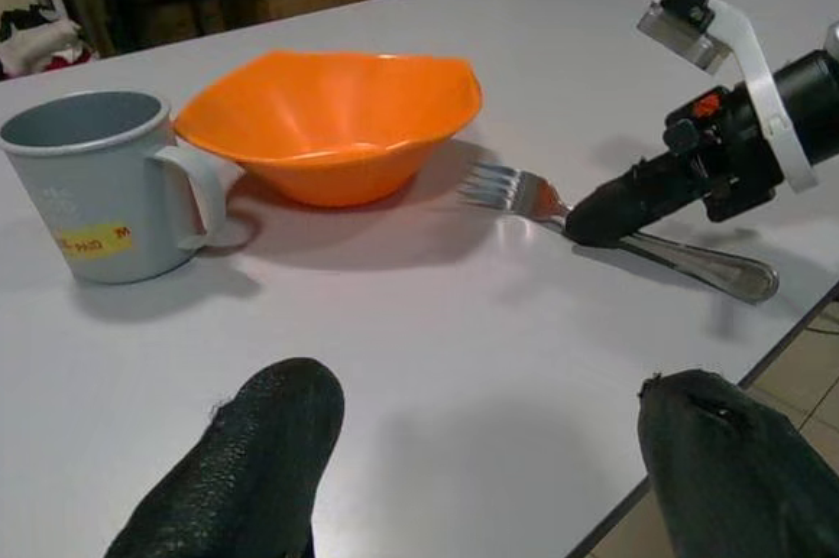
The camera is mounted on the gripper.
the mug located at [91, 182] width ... 7.1cm
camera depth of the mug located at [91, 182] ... 26.3cm
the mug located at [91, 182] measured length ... 10.4cm
